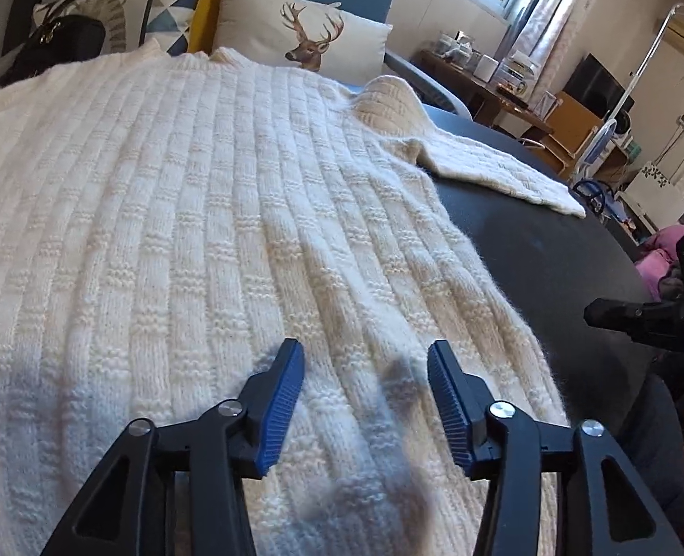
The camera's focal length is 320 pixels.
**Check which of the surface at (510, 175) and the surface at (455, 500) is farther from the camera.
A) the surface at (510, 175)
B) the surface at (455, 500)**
A

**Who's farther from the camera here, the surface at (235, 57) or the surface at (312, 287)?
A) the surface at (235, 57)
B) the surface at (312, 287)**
A

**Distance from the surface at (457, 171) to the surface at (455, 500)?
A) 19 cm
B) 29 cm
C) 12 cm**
B

